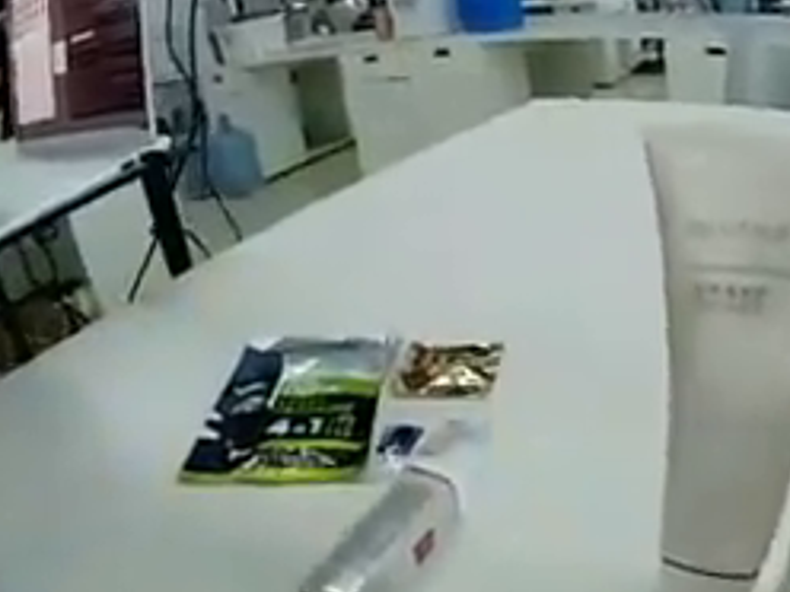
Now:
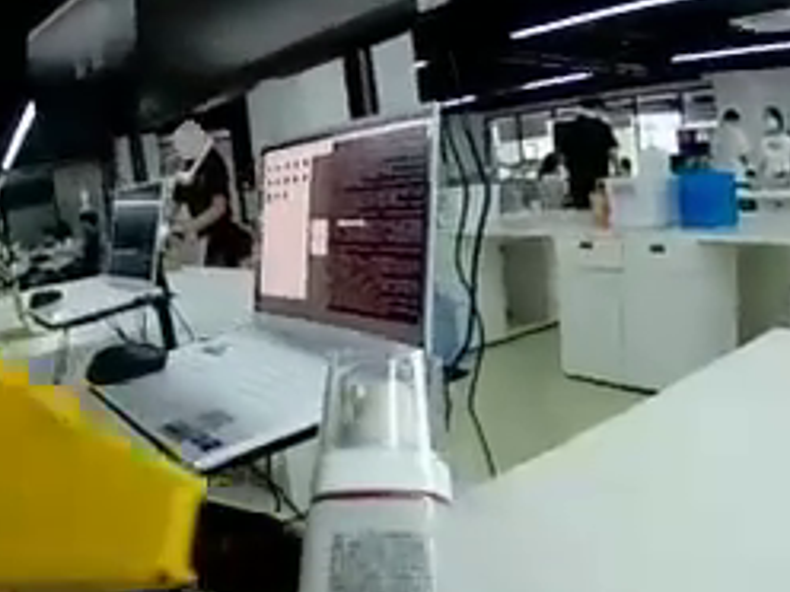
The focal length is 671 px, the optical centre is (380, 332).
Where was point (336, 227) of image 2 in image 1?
[71, 44]
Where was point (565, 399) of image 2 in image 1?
hidden
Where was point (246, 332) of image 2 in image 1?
[14, 161]
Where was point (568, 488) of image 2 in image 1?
[306, 239]
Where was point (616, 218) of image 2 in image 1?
[400, 29]
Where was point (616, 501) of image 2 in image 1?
[349, 241]
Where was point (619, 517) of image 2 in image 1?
[350, 252]
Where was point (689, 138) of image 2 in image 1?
out of view
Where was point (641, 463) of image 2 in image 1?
[379, 211]
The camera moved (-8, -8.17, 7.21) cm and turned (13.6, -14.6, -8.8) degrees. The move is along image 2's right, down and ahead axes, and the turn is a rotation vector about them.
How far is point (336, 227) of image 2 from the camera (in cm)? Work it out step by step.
Match in image 1: (71, 44)
Lens distortion: too large to triangulate
Estimated depth ≈ 72.0 cm
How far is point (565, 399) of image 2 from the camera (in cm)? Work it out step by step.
Match in image 1: hidden, so can't triangulate
Estimated depth ≈ 293.0 cm
